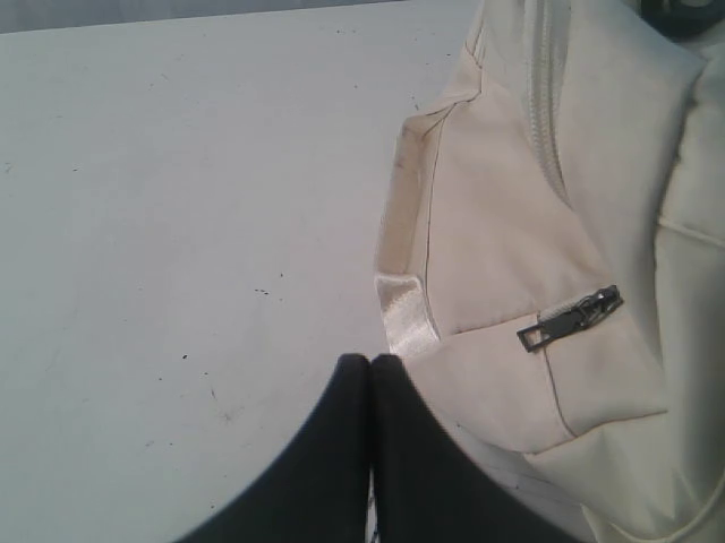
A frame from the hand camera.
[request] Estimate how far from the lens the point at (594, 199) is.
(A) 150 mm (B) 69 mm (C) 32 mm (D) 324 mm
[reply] (A) 150 mm
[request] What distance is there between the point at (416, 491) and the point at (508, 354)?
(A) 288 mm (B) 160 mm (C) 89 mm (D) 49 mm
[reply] (B) 160 mm
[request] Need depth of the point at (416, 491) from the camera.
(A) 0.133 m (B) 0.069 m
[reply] (B) 0.069 m
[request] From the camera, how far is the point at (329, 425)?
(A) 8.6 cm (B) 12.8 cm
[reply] (A) 8.6 cm
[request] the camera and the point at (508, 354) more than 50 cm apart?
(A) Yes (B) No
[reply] (B) No
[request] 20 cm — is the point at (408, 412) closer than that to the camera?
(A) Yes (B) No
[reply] (A) Yes
